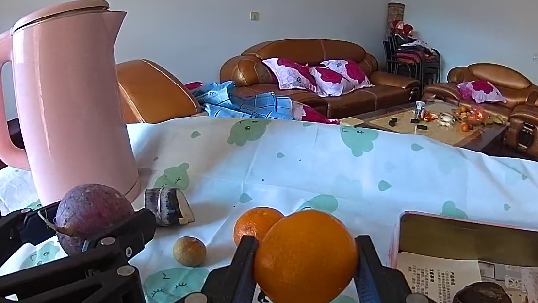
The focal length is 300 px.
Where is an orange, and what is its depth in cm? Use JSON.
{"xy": [306, 260], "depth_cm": 9.6}
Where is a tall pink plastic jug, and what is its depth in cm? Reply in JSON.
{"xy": [58, 50], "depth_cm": 19.2}
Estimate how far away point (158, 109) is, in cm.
110.0
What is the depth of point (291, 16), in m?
2.95
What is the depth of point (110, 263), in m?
0.10
